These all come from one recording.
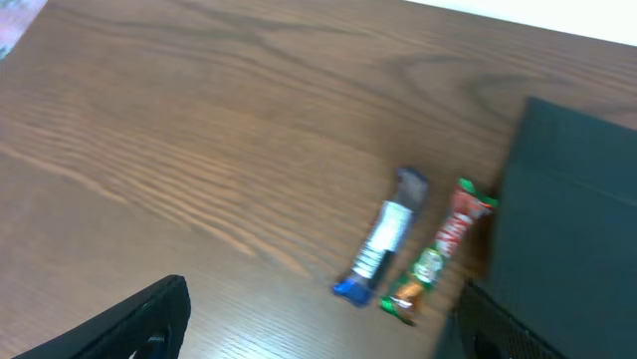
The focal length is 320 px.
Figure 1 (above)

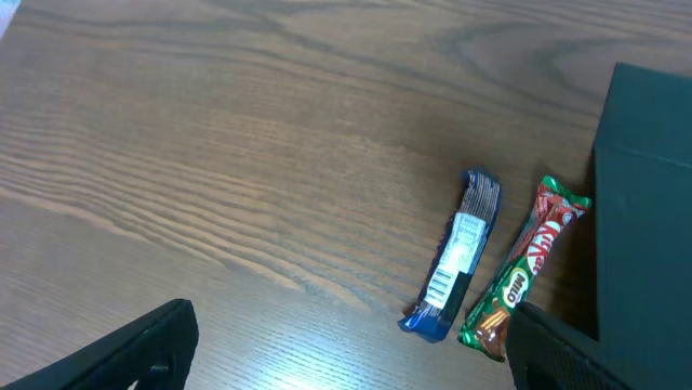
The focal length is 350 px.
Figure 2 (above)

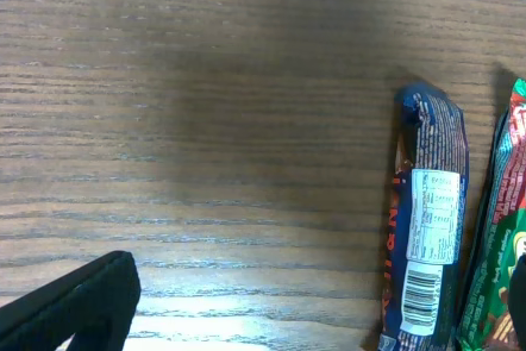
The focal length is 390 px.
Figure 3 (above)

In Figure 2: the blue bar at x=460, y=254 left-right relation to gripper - Right
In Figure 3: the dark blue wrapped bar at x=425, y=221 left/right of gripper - Right
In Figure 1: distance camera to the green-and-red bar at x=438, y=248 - 11.0 inches
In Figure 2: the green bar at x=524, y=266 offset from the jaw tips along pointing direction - 5.1 inches
